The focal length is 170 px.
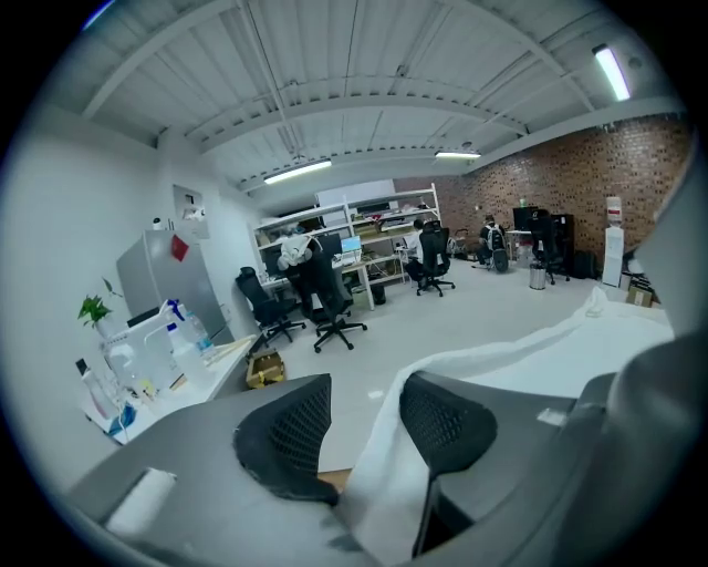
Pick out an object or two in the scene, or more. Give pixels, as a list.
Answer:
- cloth (383, 487)

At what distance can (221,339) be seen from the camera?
3.538 ft

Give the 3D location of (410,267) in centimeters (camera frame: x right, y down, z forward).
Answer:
(90.7, -34.2, 273.4)

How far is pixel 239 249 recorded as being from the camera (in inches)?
91.03

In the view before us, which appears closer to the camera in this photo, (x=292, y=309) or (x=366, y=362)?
(x=366, y=362)

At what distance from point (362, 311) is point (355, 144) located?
2.963m

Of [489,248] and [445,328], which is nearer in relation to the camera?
[445,328]

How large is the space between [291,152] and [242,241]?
5.690 feet

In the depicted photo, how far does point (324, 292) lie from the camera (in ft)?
5.158

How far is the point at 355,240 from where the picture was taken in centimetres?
261.7

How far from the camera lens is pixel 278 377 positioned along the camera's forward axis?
1238 mm

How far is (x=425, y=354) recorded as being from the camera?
1.360m

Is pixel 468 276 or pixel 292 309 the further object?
pixel 468 276

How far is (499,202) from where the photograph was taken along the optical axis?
2943 millimetres

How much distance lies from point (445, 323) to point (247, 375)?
2.034 m

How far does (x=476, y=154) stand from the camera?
245.1 cm

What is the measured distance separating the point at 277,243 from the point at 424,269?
2675 millimetres

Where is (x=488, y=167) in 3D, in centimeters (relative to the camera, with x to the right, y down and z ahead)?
(311.0, -285.4, 281.5)
